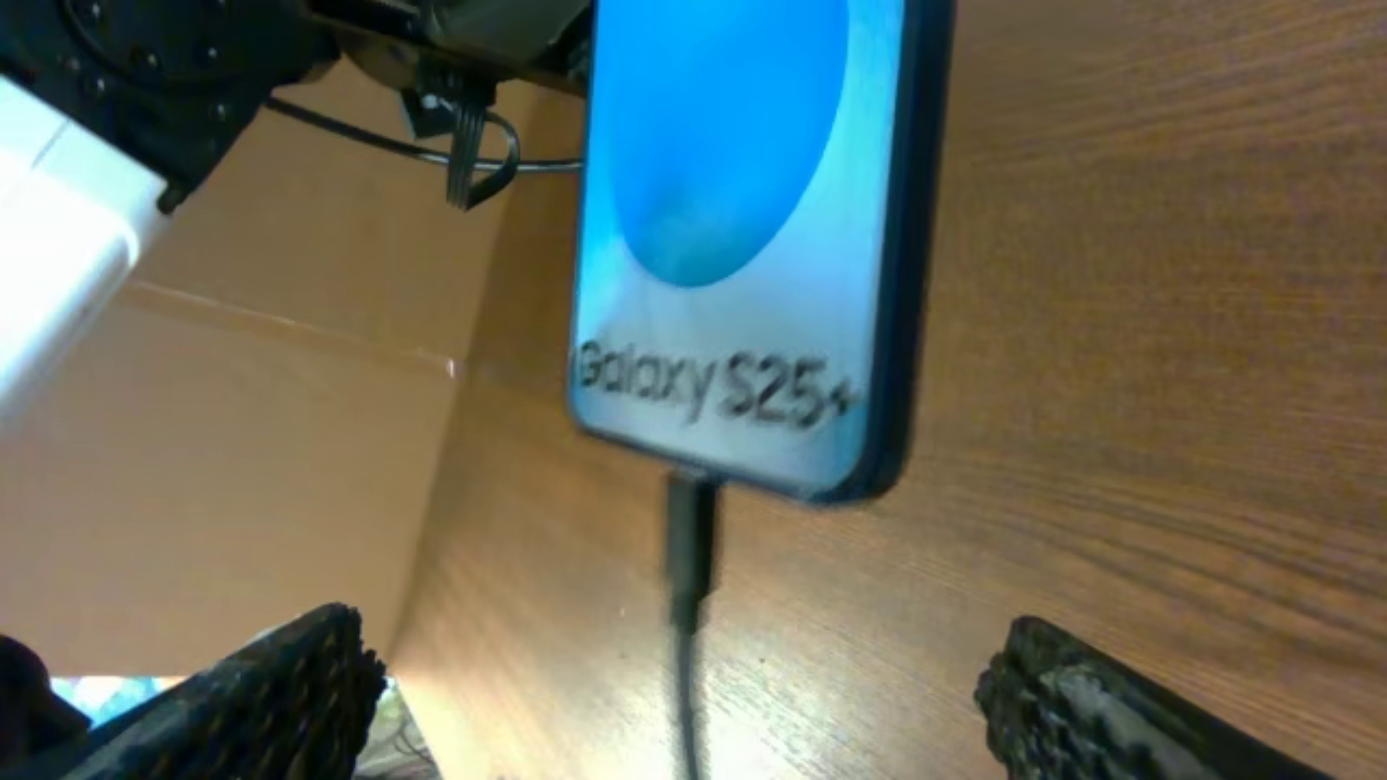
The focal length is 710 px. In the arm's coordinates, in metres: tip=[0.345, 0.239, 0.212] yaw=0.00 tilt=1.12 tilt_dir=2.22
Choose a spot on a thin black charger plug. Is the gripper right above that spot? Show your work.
Thin black charger plug: at (692, 540)
Going straight down, the gripper lands at: (1235, 659)
Offset right in the image ≈ -0.012 m
Offset up in the image ≈ 0.017 m
Image right, in the arm's axes = (cos(yaw), sin(yaw)) = (cos(0.00), sin(0.00)) = (1.000, 0.000)
Image up, in the arm's axes = (-sin(yaw), cos(yaw)) = (0.000, 1.000)
Move = offset right × image right + offset up × image up = -0.012 × (1.000, 0.000) + 0.017 × (0.000, 1.000) = (-0.012, 0.017) m
Goal = tip + move = (0.345, 0.239) + (-0.012, 0.017) = (0.333, 0.256) m
Length of the move = √((-0.012)² + 0.017²) = 0.021 m
Lined up (within 0.02 m)? 0.021 ≥ 0.02, so no
